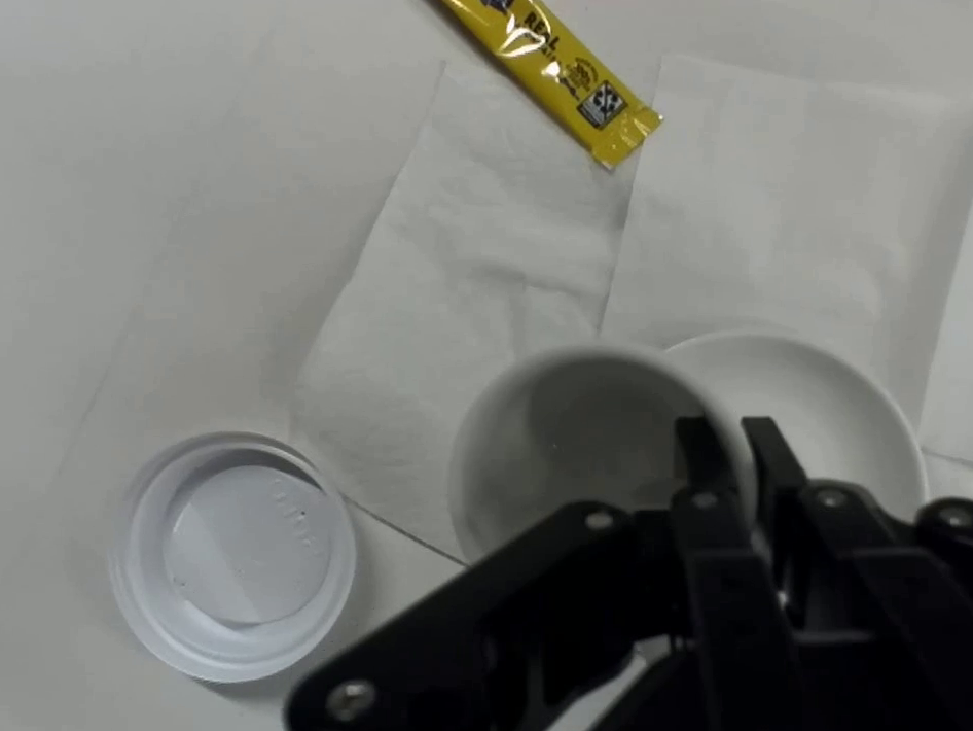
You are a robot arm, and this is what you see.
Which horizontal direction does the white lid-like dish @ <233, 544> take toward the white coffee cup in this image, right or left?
Right
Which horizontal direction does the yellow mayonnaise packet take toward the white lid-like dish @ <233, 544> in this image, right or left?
Left
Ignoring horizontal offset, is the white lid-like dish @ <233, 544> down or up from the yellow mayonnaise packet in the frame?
Down
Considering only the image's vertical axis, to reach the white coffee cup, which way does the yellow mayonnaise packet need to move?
Down
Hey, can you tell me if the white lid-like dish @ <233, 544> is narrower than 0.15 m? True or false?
True
